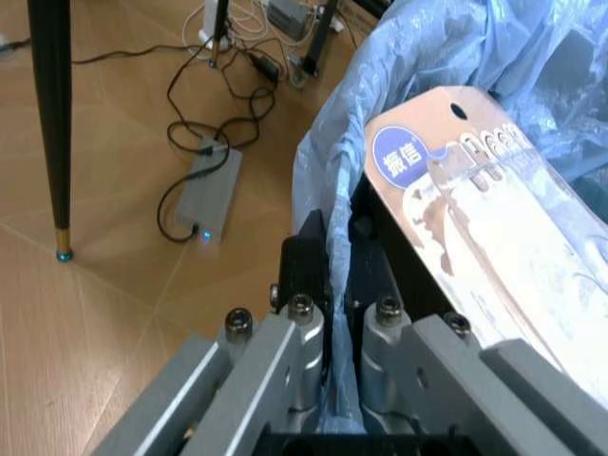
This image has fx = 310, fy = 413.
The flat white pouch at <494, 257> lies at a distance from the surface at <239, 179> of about ninety-five centimetres.
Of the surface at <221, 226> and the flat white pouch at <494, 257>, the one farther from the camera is the surface at <221, 226>.
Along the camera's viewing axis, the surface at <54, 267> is seventy centimetres out.
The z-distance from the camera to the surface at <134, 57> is one hundred seven centimetres.
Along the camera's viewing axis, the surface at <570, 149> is fifteen centimetres out.
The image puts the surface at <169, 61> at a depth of one hundred twelve centimetres.
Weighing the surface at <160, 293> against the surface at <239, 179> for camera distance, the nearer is the surface at <160, 293>.
